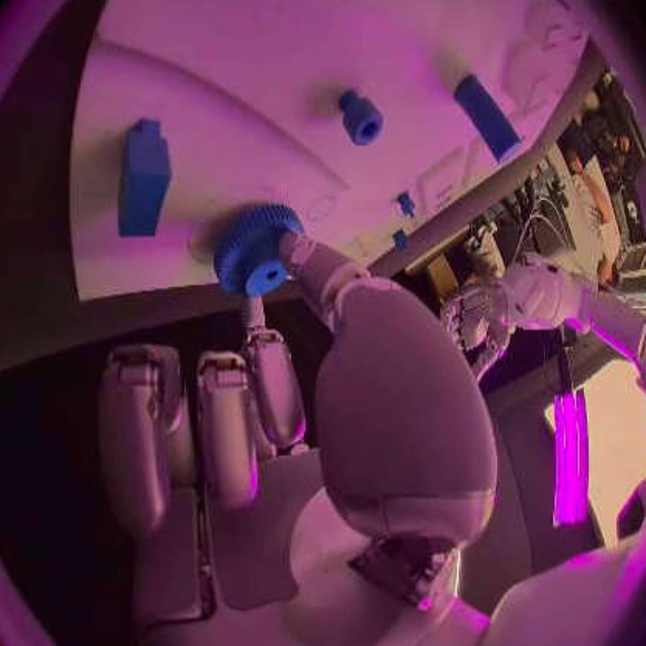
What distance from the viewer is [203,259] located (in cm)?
12.0

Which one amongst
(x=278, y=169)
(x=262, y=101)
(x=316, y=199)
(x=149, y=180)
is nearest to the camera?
(x=149, y=180)

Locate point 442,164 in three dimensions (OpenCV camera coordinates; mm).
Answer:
(114, -120, 161)

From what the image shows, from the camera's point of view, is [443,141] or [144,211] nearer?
[144,211]

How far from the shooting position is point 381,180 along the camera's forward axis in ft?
0.492

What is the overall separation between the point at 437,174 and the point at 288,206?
5.90 inches

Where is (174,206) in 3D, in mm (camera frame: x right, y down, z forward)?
(-65, -42, 73)

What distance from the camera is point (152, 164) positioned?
1.47 inches

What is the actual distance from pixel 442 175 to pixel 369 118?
0.161 meters

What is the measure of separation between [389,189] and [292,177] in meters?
0.106

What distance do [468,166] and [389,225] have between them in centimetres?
11.5

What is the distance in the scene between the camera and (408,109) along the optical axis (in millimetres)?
91

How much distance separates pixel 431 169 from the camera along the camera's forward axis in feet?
0.542

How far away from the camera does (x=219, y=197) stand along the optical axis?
0.087m

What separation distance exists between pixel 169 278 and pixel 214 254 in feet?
0.107

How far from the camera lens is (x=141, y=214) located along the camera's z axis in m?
0.043

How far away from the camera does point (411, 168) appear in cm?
15.1

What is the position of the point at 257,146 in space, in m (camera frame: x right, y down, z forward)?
(-0.027, -0.060, 0.075)

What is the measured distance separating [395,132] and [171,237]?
0.136 meters

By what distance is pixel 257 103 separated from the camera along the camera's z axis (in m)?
0.058

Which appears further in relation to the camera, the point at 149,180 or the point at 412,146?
the point at 412,146

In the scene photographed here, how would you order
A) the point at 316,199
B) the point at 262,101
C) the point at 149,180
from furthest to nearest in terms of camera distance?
the point at 316,199, the point at 262,101, the point at 149,180

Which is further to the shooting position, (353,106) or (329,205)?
(329,205)
